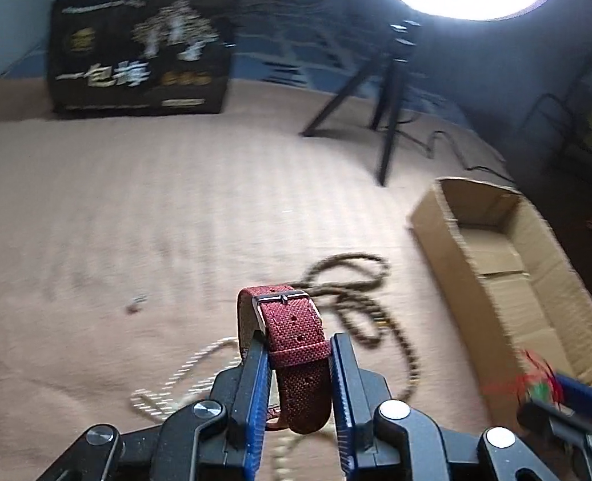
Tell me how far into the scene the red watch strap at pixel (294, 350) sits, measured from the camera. 10.6 centimetres.
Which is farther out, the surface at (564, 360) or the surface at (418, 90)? The surface at (418, 90).
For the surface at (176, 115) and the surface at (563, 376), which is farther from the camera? The surface at (176, 115).
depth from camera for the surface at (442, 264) 30.9 centimetres.
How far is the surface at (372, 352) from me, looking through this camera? 26.1 centimetres.
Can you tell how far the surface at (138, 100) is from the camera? 37.4 centimetres.
